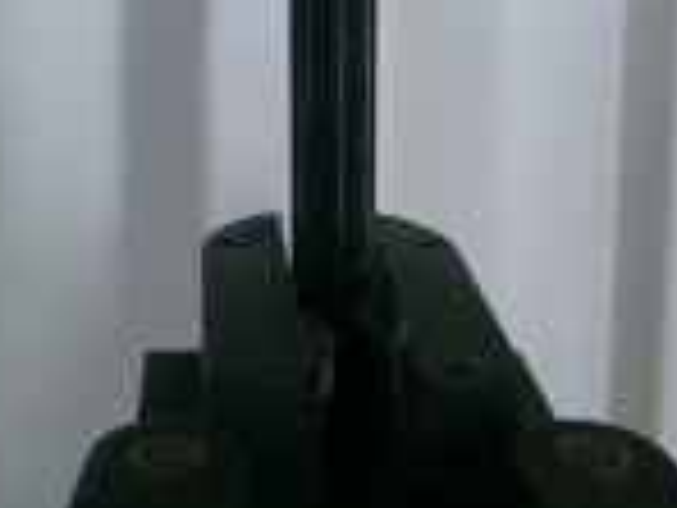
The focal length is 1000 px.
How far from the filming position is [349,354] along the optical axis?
95 millimetres

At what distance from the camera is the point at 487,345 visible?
8.4 cm

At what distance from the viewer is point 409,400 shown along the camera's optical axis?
8.0 centimetres

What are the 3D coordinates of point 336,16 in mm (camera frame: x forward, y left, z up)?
(93, 0, 22)

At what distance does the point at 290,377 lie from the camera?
80mm

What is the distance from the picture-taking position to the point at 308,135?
9.6 cm

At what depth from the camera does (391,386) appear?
3.29 inches

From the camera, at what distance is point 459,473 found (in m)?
0.079

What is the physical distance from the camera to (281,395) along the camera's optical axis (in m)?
0.079

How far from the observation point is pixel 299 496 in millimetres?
79

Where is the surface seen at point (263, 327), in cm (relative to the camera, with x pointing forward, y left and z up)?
(8.7, 0.7, -0.6)
